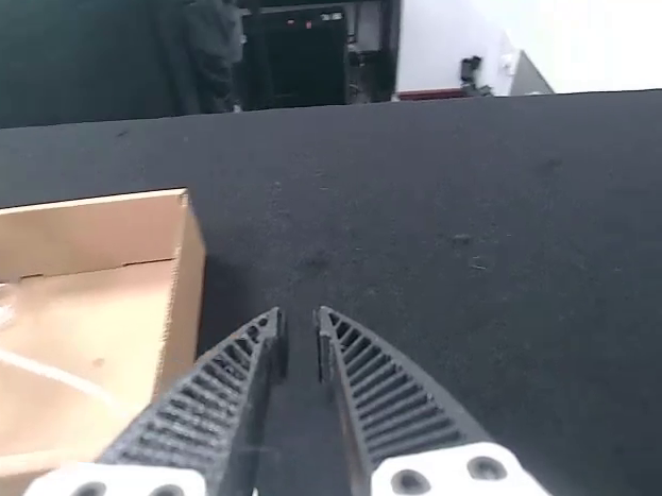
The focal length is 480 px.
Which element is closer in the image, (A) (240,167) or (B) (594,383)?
(B) (594,383)

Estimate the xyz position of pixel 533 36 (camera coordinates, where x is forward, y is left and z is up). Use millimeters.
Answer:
(918, -385, 401)

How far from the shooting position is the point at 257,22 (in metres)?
1.130

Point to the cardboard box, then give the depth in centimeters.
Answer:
(190, 271), 24.1 centimeters

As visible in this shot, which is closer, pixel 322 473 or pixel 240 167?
pixel 322 473

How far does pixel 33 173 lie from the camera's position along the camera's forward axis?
0.341 m

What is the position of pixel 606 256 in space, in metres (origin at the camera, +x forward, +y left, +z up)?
(0.267, -0.151, -0.005)

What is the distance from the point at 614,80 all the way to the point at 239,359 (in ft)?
2.337

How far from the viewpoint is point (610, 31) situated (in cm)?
65.4

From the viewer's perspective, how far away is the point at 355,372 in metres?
0.110

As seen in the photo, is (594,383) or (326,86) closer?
(594,383)

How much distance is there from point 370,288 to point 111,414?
0.138 m

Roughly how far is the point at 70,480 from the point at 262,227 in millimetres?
223

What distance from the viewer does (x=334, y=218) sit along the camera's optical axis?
0.972 feet

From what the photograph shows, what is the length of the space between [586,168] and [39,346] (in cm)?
33.6

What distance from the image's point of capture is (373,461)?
0.276ft

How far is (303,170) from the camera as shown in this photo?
32.7 centimetres

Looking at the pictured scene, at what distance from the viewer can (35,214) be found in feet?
0.833
